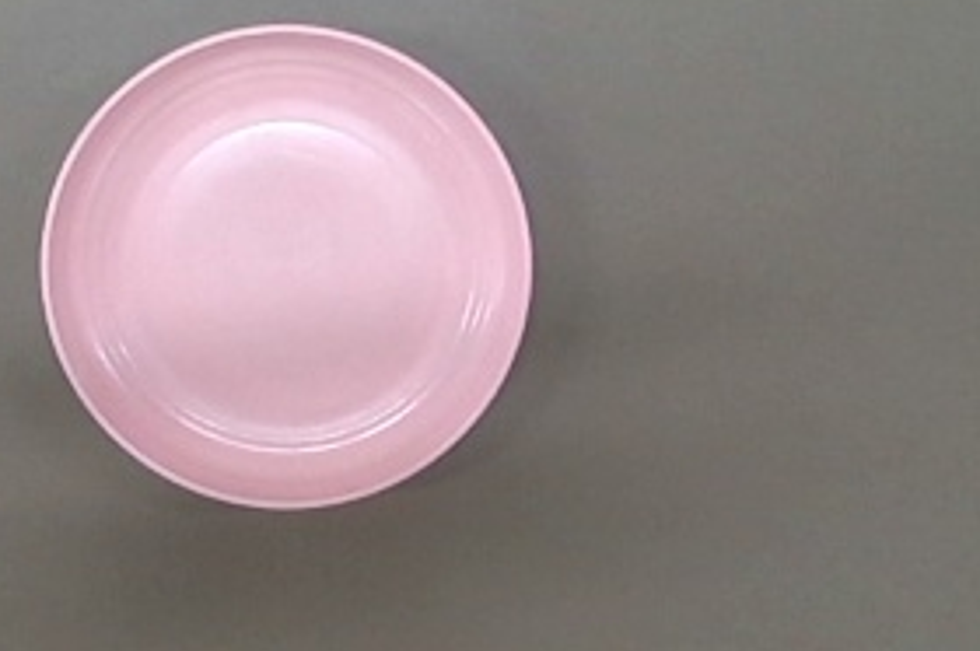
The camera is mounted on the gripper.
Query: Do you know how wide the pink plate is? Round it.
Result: 20 cm
